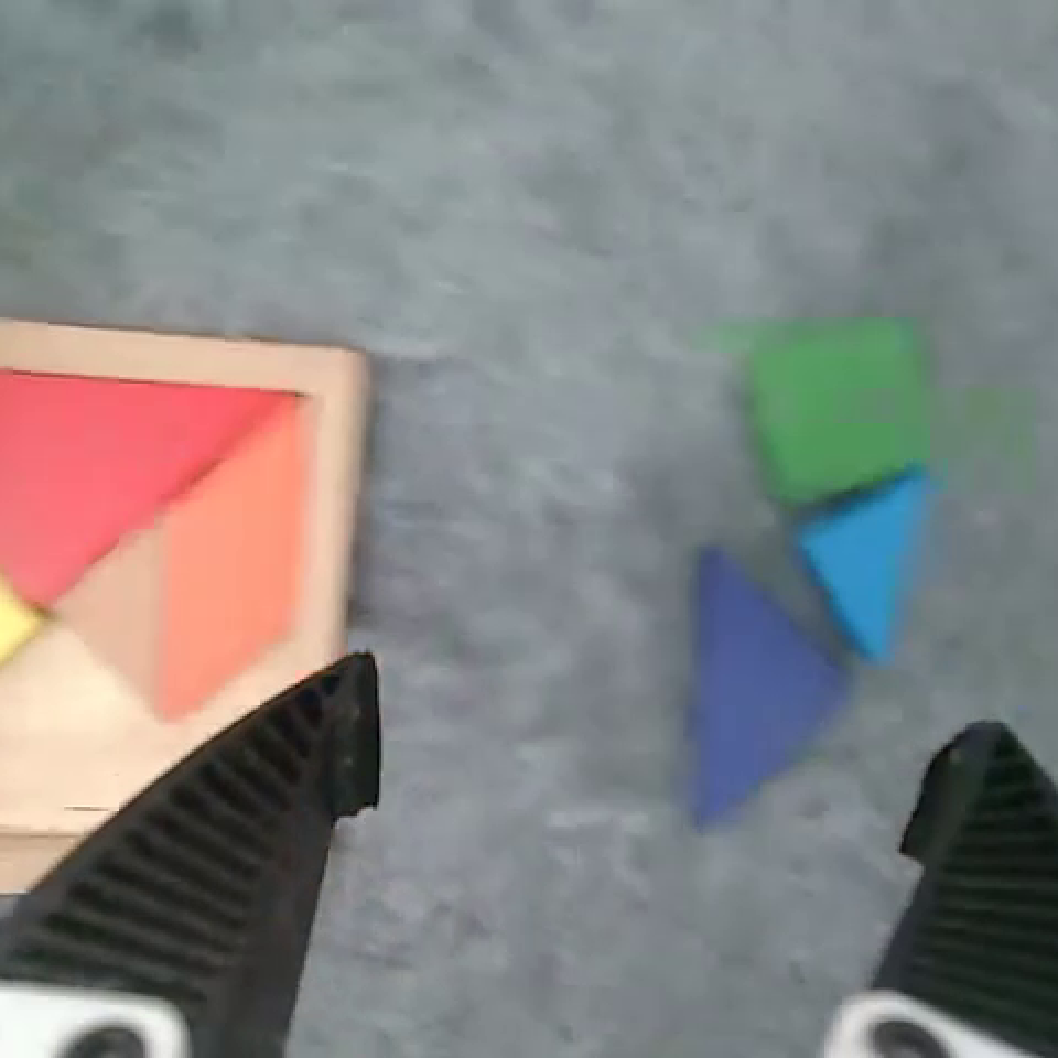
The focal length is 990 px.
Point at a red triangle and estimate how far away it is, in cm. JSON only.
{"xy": [47, 463], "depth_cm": 20.3}
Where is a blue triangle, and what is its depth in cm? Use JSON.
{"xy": [772, 688], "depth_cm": 22.4}
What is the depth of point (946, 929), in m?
0.086
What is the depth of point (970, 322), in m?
0.225
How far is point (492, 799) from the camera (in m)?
0.230
